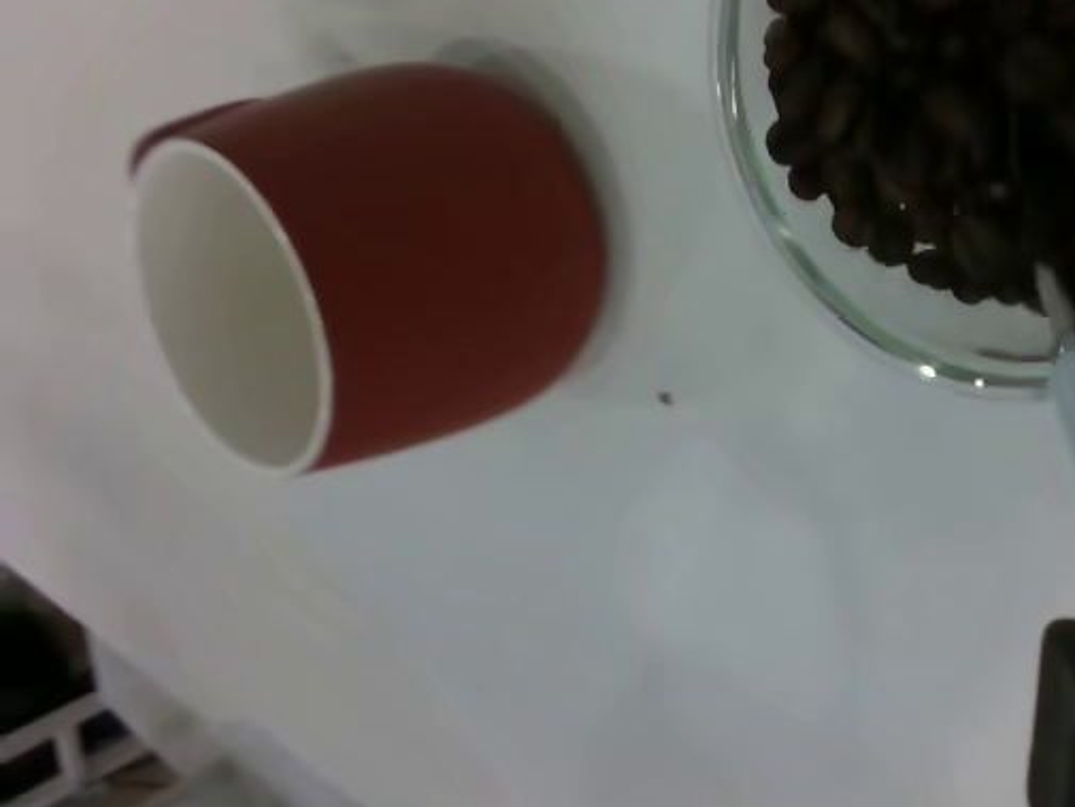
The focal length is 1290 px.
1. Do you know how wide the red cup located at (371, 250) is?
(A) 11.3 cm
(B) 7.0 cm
A
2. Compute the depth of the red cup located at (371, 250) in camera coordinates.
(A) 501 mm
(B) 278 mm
B
